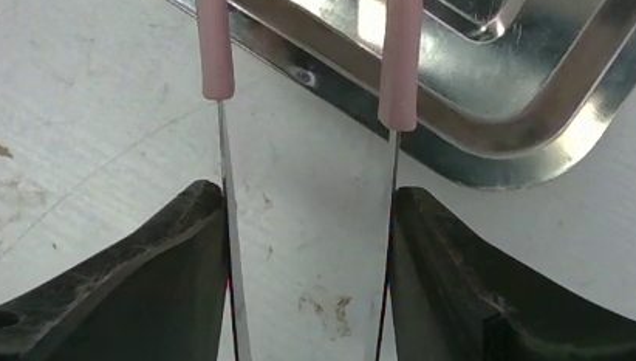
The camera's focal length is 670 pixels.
Query: I'm wondering how far the spot at (166, 242) is from the spot at (87, 335). Use centimeters.
Result: 3.6
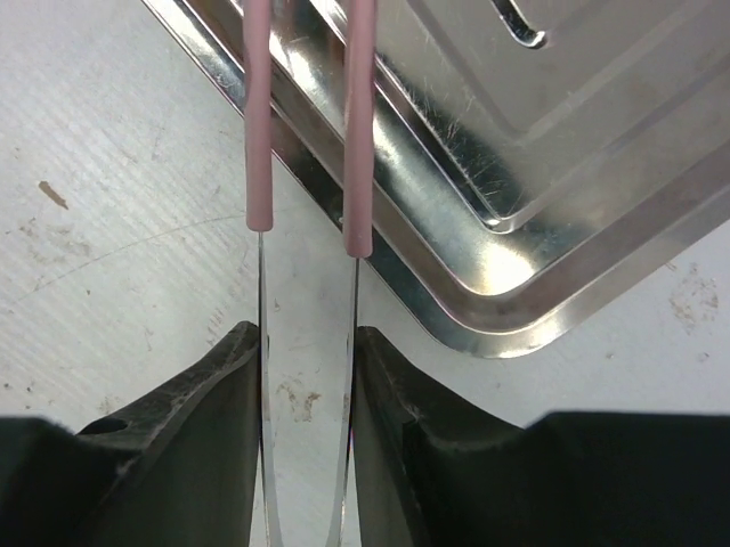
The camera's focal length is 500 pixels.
Query: I'm wondering how far the spot at (627, 352) is from the spot at (298, 478). Use centimeters.
Result: 14.8
